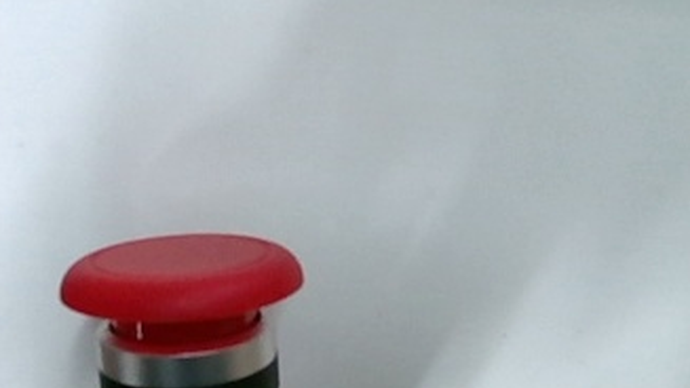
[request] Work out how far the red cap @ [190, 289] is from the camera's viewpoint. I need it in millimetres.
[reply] That's 132 millimetres.
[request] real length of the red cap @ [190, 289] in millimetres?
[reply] That's around 40 millimetres.
